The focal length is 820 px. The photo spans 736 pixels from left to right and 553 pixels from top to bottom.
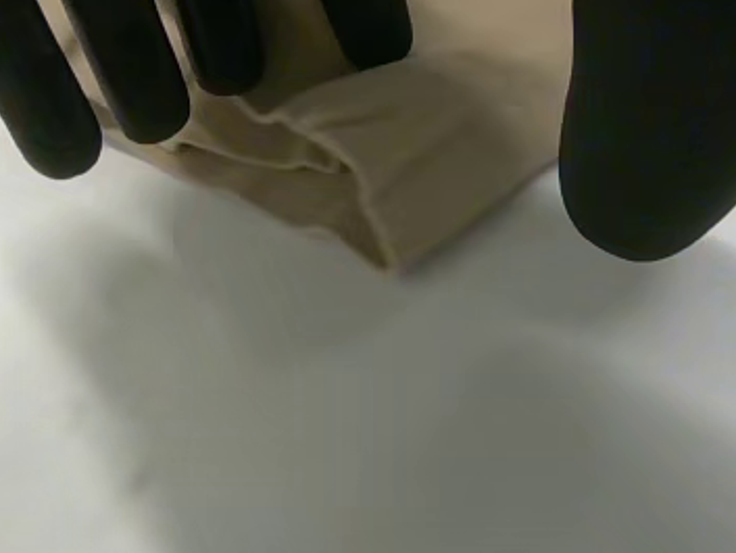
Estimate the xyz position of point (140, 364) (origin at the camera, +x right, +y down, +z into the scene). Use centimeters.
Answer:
(-4.4, 1.7, 15.6)

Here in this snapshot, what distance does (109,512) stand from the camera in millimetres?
137

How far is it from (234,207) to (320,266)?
29 millimetres

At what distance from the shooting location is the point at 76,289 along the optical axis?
178 mm

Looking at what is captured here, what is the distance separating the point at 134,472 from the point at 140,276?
47 millimetres

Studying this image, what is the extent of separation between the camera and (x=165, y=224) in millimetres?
180

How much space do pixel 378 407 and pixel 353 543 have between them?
0.071 ft

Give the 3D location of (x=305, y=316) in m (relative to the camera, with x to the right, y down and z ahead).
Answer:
(-0.012, 0.007, 0.149)

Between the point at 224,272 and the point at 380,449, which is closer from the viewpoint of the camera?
the point at 380,449

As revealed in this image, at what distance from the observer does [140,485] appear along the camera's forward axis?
138 mm

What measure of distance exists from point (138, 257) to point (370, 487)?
7.9 centimetres

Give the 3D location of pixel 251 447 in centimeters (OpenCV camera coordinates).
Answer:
(-1.9, 2.8, 13.6)

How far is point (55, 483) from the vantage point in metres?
0.145

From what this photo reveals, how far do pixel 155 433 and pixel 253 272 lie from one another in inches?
1.41

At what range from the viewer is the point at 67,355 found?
16.5cm

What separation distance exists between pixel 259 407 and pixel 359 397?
0.018 meters

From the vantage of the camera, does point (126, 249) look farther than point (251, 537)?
Yes

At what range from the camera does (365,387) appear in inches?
5.40

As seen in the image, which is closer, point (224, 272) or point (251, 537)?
point (251, 537)

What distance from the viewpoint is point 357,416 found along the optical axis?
0.134 meters

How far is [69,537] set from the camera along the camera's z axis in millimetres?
136
